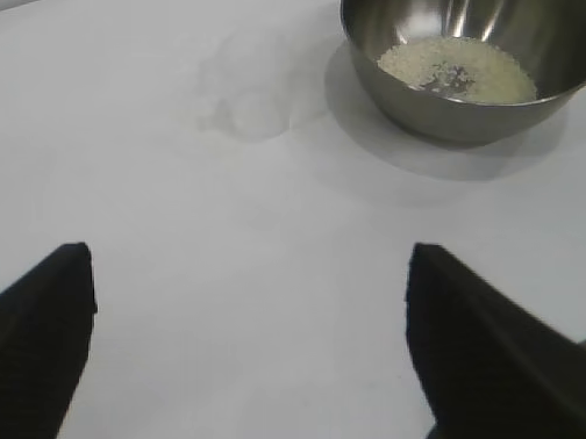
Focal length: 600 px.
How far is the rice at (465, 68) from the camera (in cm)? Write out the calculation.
True span ≈ 13.3 cm
Edge pixels: (387, 51), (534, 84)
Span in pixels = √((534 − 387)² + (84 − 51)²) = 151 px
Distance from the camera = focal length × true span ÷ span in pixels = 600 × 13.3 ÷ 151 = 52.8 cm
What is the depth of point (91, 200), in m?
0.489
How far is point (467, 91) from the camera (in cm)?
54.7
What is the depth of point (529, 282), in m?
0.428
